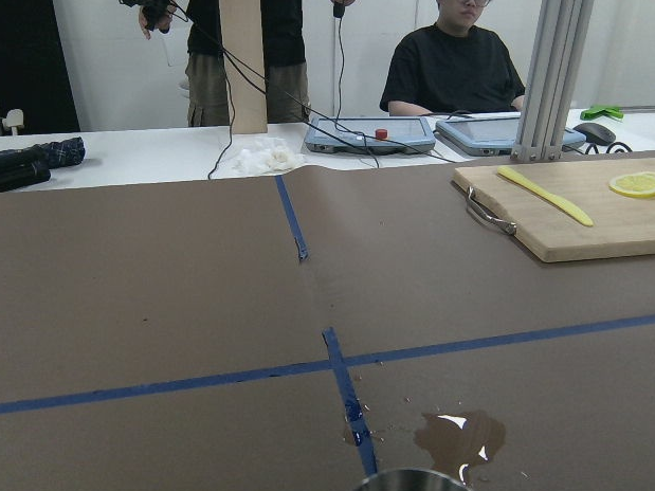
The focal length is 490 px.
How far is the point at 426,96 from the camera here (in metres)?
1.756

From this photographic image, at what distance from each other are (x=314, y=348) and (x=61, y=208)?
405 millimetres

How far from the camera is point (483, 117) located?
127.8 centimetres

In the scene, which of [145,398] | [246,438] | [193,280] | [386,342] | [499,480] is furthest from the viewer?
[193,280]

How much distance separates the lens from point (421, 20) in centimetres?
248.6

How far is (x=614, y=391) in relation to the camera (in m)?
0.336

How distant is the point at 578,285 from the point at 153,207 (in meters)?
0.475

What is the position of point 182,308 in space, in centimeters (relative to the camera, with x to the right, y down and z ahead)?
(-12.3, 5.4, 41.9)

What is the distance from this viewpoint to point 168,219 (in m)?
0.576

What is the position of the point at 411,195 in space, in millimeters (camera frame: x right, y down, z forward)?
(109, -66, 641)

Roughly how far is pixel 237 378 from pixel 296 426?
61 millimetres

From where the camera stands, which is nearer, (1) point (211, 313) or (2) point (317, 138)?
(1) point (211, 313)

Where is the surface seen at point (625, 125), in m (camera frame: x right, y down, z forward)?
(0.818, -0.329, 1.343)

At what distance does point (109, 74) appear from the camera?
224.2 cm

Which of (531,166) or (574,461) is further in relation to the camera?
(531,166)

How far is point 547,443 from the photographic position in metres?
0.297

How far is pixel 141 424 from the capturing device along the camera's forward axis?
1.015 feet

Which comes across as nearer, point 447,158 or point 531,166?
point 531,166

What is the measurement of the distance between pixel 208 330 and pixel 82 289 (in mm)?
141

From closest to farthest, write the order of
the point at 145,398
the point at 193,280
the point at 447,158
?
the point at 145,398 < the point at 193,280 < the point at 447,158

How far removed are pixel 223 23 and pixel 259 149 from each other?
34.9cm

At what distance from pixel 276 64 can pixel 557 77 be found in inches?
40.22

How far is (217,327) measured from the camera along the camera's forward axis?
1.304ft
